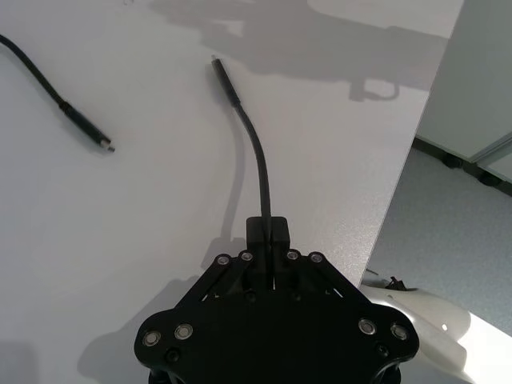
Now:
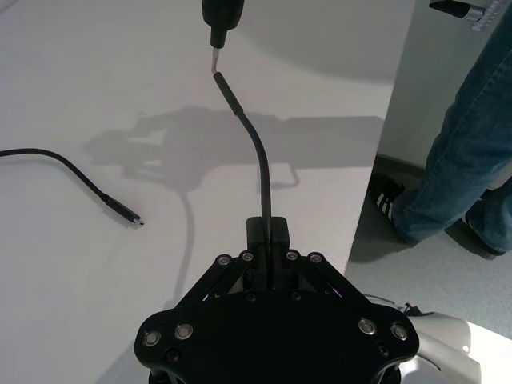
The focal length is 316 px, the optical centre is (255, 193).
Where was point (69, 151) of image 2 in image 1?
[20, 38]
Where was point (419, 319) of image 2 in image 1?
[403, 294]
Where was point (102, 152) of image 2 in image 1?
[68, 46]
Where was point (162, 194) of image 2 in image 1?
[143, 112]
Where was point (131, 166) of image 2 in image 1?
[106, 69]
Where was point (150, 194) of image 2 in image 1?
[127, 108]
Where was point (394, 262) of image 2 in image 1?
[385, 234]
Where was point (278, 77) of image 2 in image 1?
out of view
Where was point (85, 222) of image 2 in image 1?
[33, 135]
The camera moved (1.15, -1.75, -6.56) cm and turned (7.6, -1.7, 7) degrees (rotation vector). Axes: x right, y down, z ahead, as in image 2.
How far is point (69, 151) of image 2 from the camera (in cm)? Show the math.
In image 1: (20, 38)
Lens distortion: small
Without the rotation = (20, 38) rotated by (-7.6, 1.7, -7) degrees = (31, 116)
Shift in x = 31 - 69 = -38 px
Pixels from centre = 31 - 255 = -224 px
Depth = (focal length * move right - pixels from centre * move ahead) / shift = (316 * 1.15 - (-224) * (-6.56)) / (-38) = (363.4 - 1469.44) / (-38) = -1106.04 / (-38) = 29.1 cm
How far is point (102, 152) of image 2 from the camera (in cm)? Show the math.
In image 1: (68, 46)
Lens distortion: small
Without the rotation = (68, 46) rotated by (-7.6, 1.7, -7) degrees = (76, 118)
Shift in y = 118 - 152 = -34 px
Pixels from centre = 118 - 193 = -75 px
Depth = (focal length * move down - pixels from centre * move ahead) / shift = (316 * (-1.75) - (-75) * (-6.56)) / (-34) = (-553 - 492) / (-34) = -1045 / (-34) = 30.7 cm
